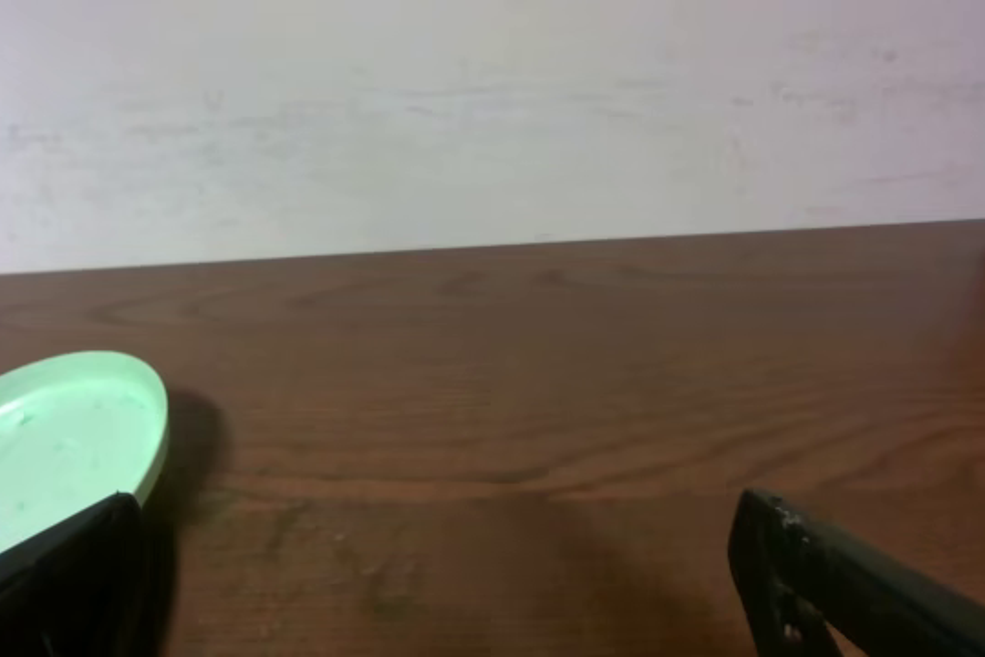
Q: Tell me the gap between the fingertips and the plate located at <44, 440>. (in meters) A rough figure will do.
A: The gap is 0.34 m.
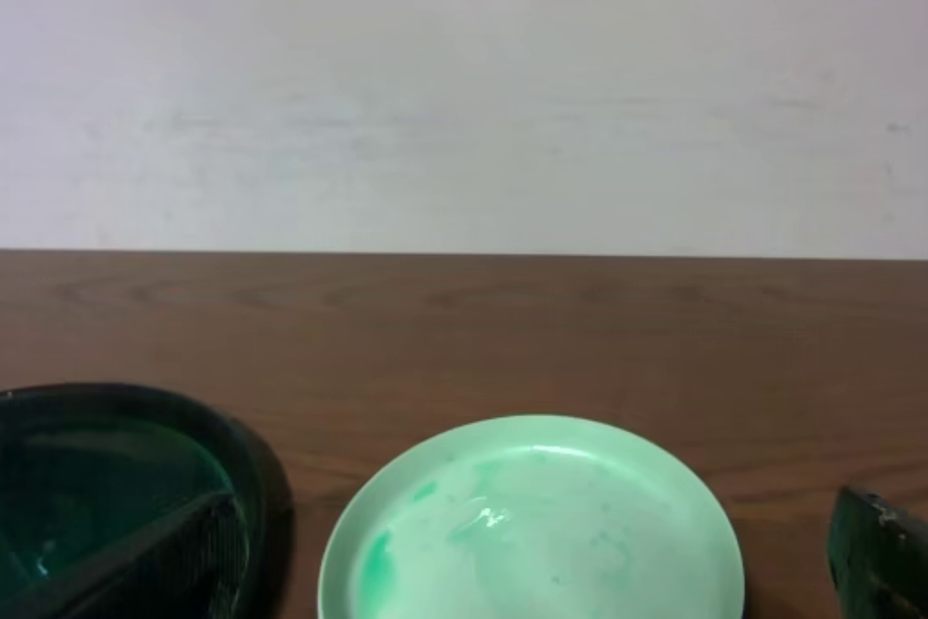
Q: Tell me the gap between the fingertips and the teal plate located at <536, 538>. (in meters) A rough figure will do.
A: The gap is 0.21 m.
